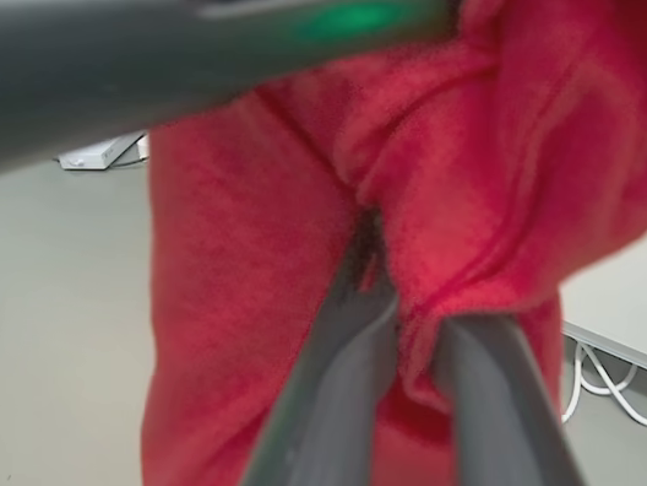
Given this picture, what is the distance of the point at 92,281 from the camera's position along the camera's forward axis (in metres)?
0.950

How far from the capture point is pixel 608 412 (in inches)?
26.54

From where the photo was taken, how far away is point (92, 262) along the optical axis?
98.6 cm

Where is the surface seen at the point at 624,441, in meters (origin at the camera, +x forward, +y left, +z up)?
(0.644, -0.333, -0.223)

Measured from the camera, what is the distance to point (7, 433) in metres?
0.736

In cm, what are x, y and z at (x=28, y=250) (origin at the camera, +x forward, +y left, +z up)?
(102.7, 46.0, -0.9)

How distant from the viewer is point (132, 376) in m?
0.787

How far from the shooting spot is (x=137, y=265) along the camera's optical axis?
972 mm

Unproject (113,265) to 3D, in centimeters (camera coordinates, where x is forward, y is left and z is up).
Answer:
(97.7, 31.5, -3.2)

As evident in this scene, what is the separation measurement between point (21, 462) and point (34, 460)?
0.049 ft

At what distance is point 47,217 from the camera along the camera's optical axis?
1104 millimetres

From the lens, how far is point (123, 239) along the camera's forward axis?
3.382 ft

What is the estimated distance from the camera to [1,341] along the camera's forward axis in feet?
2.815
